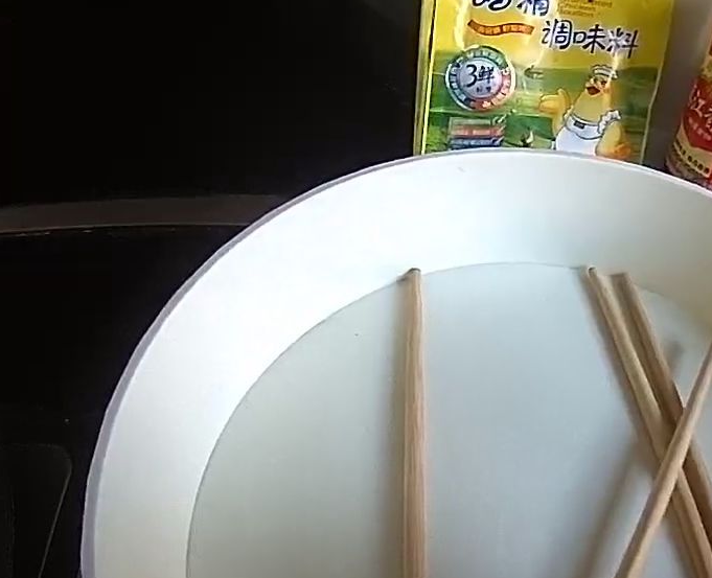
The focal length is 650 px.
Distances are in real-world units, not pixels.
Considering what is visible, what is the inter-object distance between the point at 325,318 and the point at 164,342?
8.5 cm

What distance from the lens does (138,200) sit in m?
0.365

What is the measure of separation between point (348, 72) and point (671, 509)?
236 mm

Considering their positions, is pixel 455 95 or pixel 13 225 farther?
pixel 13 225

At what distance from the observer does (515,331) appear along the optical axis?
0.259 metres

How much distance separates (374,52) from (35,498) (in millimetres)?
242

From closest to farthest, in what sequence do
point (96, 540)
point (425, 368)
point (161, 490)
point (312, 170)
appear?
point (96, 540), point (161, 490), point (425, 368), point (312, 170)

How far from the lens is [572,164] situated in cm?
25.3

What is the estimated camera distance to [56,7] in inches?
11.07

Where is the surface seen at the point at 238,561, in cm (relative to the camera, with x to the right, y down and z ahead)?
(-4.2, 8.8, 19.9)

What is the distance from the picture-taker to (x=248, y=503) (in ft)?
0.701

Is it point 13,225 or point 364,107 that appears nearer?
point 364,107

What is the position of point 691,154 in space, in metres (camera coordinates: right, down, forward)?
(0.171, -0.081, 0.304)

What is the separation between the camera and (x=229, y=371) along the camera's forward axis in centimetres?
23.4

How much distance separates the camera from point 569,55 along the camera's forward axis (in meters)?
0.322

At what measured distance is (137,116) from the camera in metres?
0.325

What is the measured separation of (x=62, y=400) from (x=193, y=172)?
13.9cm

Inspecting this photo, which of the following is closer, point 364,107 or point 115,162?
point 364,107

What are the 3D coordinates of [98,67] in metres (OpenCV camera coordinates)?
(-0.137, -0.122, 0.305)

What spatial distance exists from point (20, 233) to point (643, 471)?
0.382 metres

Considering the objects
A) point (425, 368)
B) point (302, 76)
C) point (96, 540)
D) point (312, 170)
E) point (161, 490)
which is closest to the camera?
point (96, 540)

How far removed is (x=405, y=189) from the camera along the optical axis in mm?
253

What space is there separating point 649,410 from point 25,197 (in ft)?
1.238
